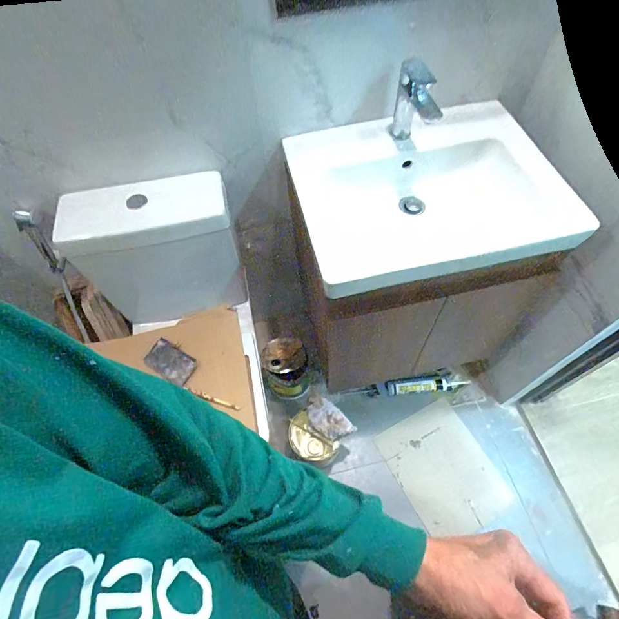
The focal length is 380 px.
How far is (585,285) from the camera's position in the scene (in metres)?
0.914

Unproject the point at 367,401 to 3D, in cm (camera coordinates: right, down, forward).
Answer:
(20.2, 32.2, 132.5)

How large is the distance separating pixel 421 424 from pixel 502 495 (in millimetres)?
319

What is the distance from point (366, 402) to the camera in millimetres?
1324

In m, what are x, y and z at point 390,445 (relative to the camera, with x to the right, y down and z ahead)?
(0.276, 0.464, 1.292)

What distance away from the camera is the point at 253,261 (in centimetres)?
116.0

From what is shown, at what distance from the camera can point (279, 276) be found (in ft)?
3.914

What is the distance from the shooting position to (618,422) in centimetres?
128.8

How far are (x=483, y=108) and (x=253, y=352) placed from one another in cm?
84.4

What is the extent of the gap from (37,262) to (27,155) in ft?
0.949

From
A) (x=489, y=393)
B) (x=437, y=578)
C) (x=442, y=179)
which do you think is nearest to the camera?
(x=437, y=578)

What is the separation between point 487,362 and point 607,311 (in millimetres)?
459

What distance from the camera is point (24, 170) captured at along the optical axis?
76.4cm

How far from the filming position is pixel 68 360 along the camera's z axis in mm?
244

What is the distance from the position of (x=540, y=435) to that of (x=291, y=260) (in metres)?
1.026

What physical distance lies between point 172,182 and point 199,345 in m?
0.409

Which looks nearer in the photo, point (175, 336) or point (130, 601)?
point (130, 601)

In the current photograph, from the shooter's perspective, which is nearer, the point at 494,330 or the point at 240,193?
the point at 240,193

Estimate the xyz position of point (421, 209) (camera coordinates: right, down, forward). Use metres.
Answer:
(0.263, -0.236, 0.890)

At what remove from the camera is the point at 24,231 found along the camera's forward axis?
0.854 m

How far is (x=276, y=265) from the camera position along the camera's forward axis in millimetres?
1172

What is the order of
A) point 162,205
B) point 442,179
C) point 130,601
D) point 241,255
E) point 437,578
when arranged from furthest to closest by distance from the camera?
point 241,255
point 162,205
point 442,179
point 437,578
point 130,601

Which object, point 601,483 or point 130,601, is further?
point 601,483
